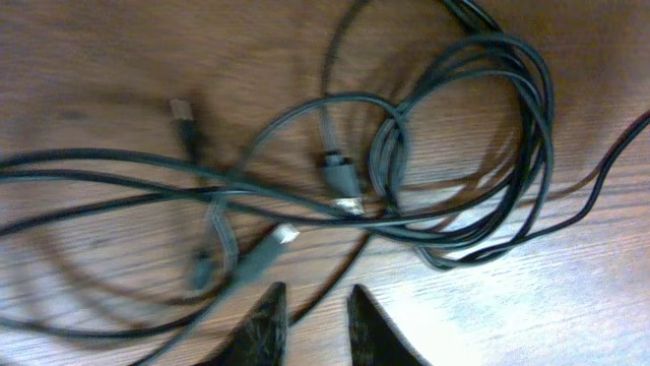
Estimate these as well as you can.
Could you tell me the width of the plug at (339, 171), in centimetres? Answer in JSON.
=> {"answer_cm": 1.3}
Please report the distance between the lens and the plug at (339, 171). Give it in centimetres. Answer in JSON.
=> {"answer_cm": 15.1}
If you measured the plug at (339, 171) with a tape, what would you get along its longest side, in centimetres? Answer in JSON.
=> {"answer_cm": 3.3}
